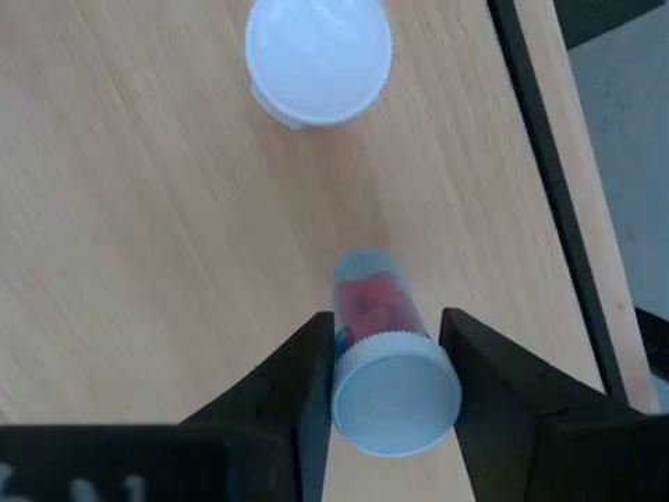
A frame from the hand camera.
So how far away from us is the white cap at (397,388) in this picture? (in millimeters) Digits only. 85
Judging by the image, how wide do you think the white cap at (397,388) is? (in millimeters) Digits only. 24
